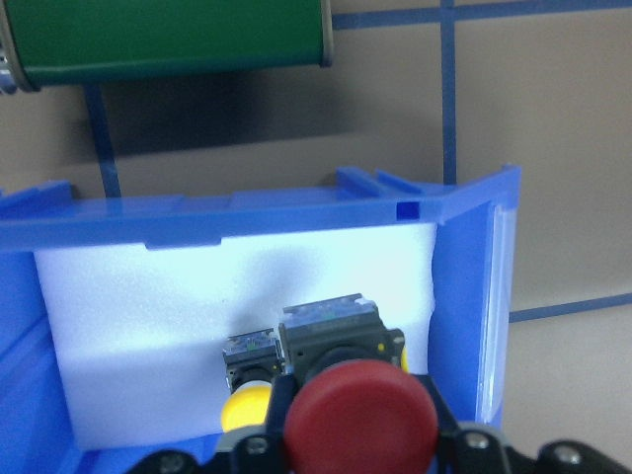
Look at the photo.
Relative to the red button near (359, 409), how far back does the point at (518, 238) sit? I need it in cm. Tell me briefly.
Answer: It's 23.7 cm deeper.
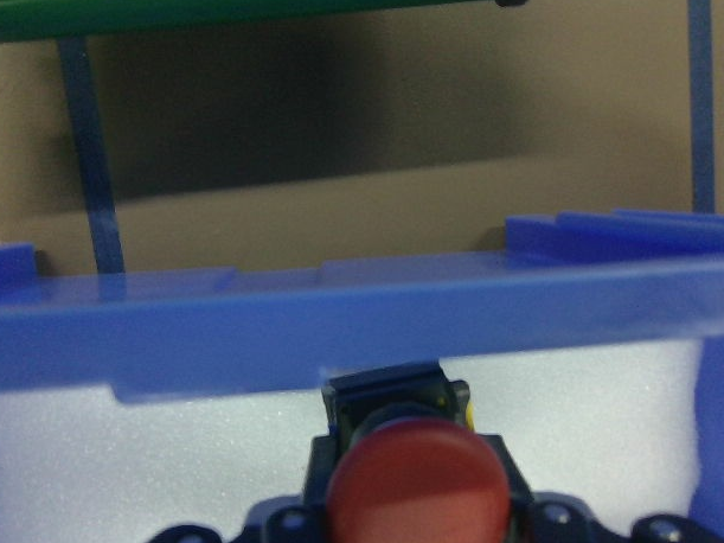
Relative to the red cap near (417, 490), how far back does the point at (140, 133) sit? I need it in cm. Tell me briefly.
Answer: It's 8.6 cm deeper.
